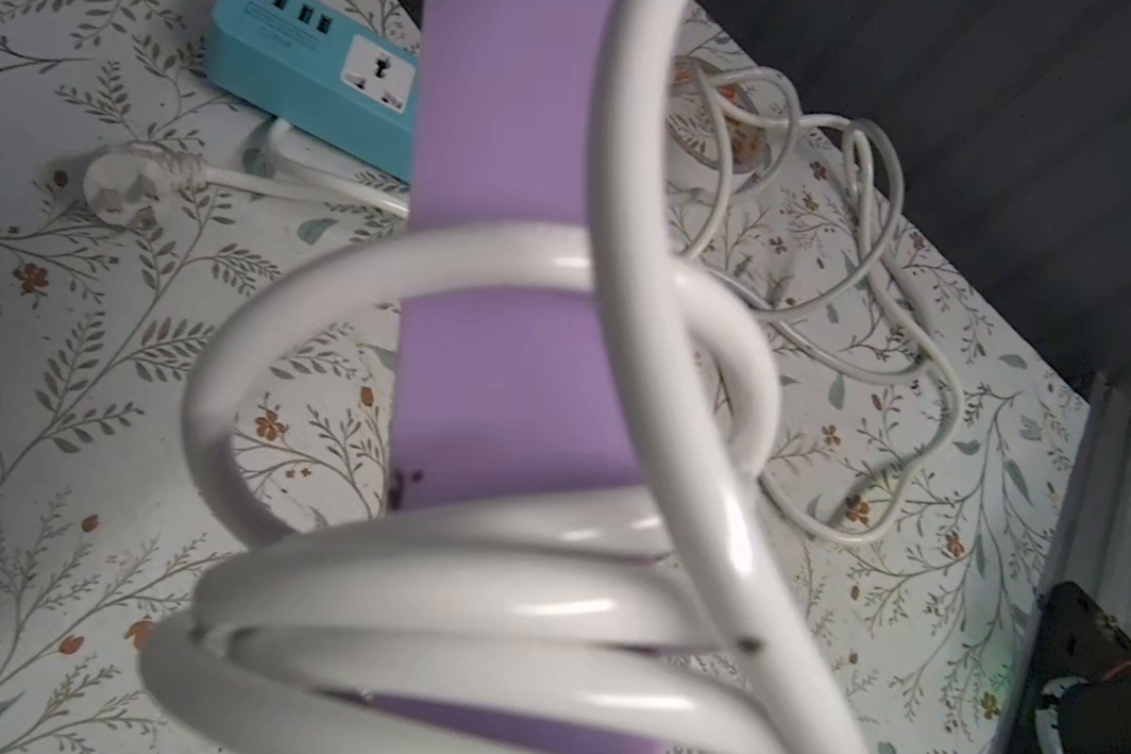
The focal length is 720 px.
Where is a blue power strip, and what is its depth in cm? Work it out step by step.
Position in the image: (294, 57)
Edges: (293, 126), (349, 18)
Span in pixels = √((349 − 293)² + (126 − 18)²) = 122 px
Actual span ≈ 5.9 cm
Depth = focal length × actual span ÷ span in pixels = 720 × 5.9 ÷ 122 = 34.8 cm
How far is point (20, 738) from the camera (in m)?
0.252
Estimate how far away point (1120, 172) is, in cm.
49.5
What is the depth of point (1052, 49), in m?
0.477
